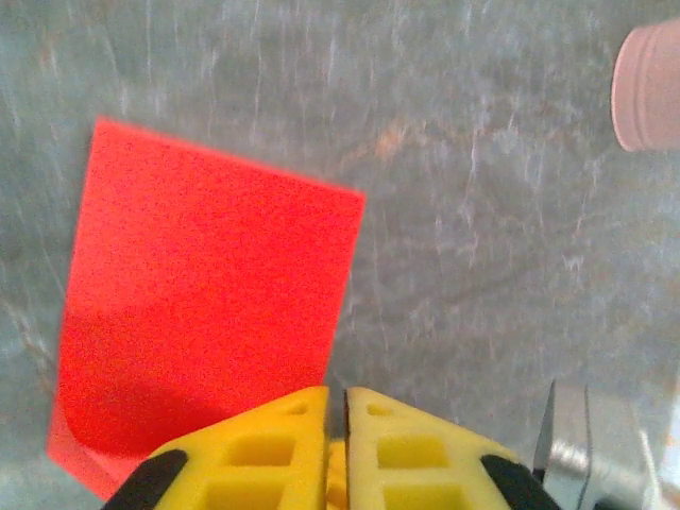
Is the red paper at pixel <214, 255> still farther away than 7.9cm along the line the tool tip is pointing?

no

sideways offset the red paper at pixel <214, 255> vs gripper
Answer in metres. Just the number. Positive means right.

-0.043

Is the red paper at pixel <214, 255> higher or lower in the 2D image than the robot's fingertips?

higher

